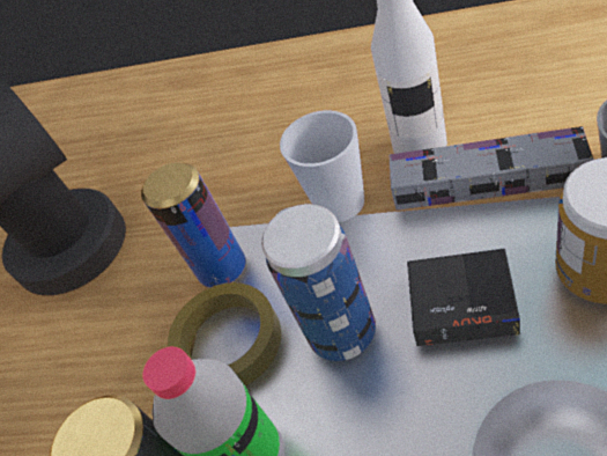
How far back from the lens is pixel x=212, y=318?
~63.3 cm.
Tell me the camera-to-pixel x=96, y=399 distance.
~46.3 cm.
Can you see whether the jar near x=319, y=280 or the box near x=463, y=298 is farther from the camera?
The box.
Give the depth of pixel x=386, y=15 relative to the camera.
~56.7 cm.
